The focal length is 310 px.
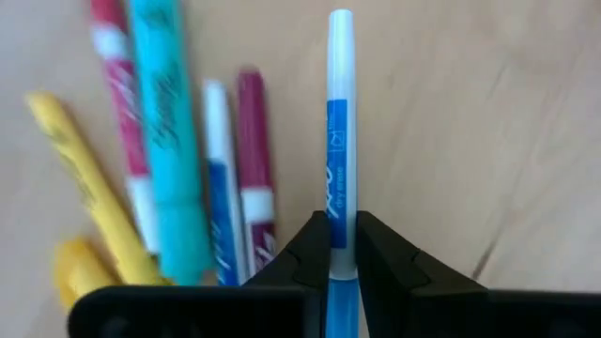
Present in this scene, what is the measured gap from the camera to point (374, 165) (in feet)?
0.436

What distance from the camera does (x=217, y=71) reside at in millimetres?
135

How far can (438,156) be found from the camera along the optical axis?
13.3 centimetres

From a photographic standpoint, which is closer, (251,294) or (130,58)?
(251,294)

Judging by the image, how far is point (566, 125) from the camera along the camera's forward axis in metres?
0.130

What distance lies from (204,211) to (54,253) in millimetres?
68

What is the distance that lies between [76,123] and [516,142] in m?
0.191

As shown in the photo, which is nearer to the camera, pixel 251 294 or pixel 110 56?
pixel 251 294

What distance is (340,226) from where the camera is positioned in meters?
0.094

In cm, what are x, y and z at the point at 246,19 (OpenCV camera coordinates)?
(-2.6, -6.9, 13.7)

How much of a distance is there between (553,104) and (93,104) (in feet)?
0.658

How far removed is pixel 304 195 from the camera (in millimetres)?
131

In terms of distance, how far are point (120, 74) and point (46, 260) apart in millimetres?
86

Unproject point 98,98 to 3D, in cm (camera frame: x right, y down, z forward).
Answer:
(-9.0, -3.3, 13.2)

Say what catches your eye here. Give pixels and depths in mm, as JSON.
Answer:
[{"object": "markers", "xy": [178, 169], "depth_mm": 118}, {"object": "blue marker", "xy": [340, 141], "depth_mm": 102}]

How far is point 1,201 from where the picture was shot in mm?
131

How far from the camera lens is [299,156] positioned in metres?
0.132
